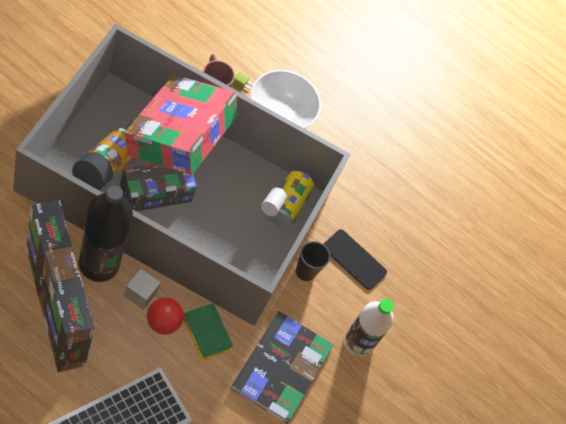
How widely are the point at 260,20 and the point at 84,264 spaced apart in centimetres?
84.1

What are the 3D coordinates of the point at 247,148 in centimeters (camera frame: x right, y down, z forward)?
(-8.3, -14.7, 269.1)

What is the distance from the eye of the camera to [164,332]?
2.385m

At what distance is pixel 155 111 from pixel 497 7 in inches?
43.46

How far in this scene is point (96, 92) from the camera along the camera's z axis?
8.763 ft

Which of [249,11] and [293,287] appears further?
[249,11]

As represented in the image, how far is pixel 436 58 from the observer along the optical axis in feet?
9.727

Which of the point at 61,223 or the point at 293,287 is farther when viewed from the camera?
the point at 293,287

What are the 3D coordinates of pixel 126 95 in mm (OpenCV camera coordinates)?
(-363, -270, 2686)

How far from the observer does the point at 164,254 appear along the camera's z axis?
2419mm

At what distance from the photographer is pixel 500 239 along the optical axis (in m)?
2.741

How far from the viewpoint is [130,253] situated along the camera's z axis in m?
2.484

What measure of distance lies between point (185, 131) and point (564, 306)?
98.2 cm

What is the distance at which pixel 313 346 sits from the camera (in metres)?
2.470

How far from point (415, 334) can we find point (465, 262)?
0.774ft

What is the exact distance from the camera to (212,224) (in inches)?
101.37

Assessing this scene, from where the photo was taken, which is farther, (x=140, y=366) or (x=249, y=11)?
(x=249, y=11)
